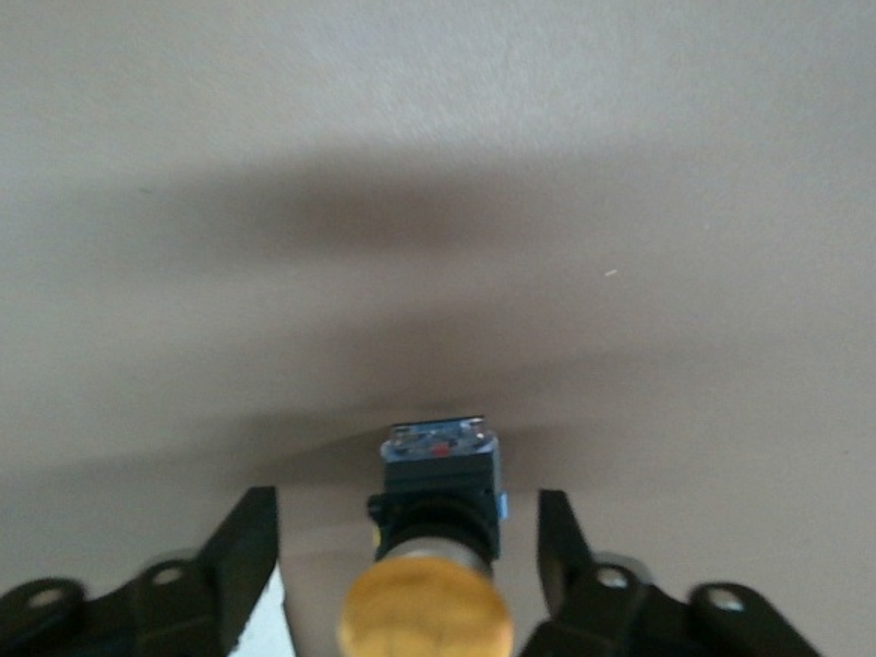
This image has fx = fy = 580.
At what distance from the camera does the yellow button appear, in inches?
=> About 5 inches
